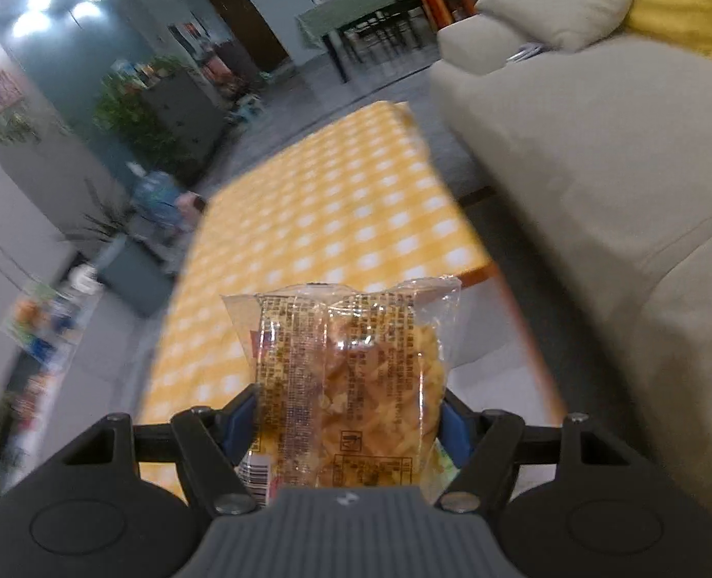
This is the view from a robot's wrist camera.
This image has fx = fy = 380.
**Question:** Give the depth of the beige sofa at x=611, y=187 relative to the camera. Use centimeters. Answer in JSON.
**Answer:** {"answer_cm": 42.5}

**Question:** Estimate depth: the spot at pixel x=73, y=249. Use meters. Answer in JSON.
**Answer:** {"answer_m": 1.782}

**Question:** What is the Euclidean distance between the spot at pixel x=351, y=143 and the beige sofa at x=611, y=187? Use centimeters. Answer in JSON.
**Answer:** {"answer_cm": 58.9}

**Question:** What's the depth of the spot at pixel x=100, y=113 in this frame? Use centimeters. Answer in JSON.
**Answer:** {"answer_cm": 223.7}

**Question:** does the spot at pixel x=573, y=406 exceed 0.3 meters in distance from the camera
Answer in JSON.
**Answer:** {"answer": true}

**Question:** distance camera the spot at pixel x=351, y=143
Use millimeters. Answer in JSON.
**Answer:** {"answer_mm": 850}

